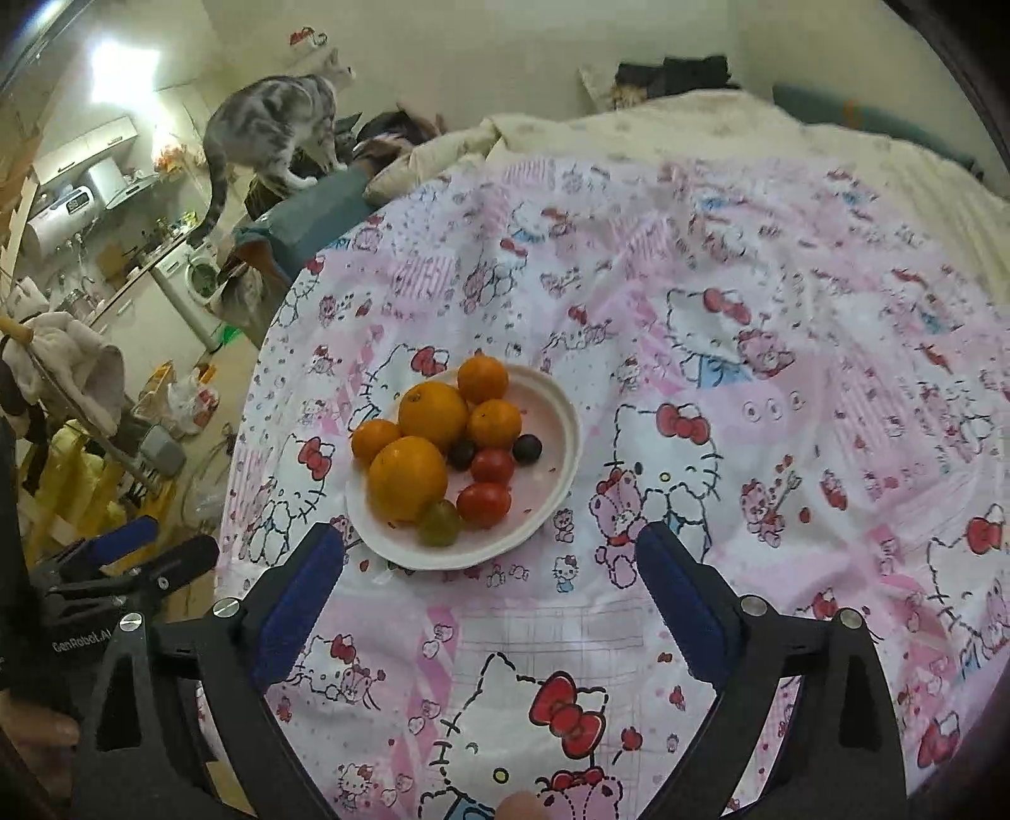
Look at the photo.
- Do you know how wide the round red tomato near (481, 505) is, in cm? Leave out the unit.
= 3.8
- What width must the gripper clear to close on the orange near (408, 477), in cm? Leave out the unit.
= 6.8
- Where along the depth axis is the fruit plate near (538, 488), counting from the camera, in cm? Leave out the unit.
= 28.1
